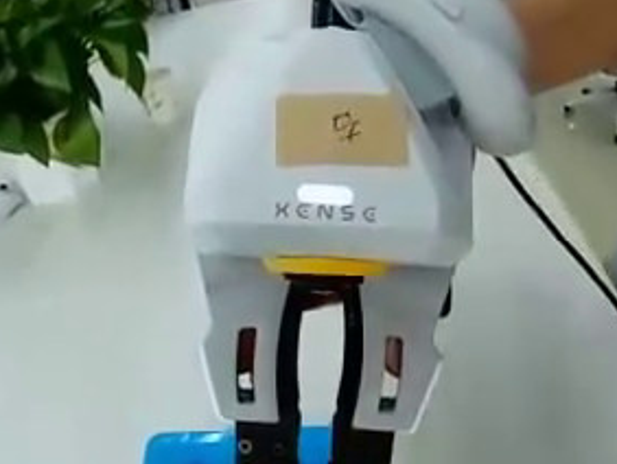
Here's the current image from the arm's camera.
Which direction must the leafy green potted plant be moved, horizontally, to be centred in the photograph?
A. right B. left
A.
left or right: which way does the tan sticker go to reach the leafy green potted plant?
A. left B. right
A.
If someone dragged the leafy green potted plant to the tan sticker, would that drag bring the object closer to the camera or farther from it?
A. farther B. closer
B.
